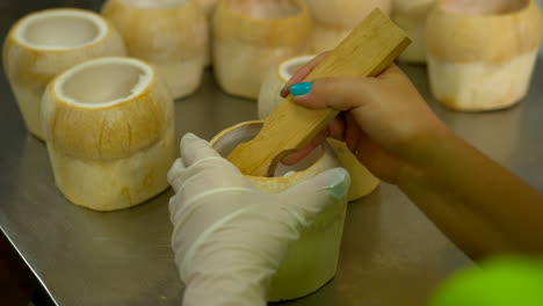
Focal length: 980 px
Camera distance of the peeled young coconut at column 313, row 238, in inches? approx. 30.1in
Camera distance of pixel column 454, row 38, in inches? approx. 39.2in
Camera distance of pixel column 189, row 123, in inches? approx. 39.9in
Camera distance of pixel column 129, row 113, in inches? approx. 33.2in
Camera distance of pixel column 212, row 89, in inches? approx. 42.6in
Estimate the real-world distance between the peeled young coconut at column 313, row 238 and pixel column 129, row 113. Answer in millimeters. approx. 203mm
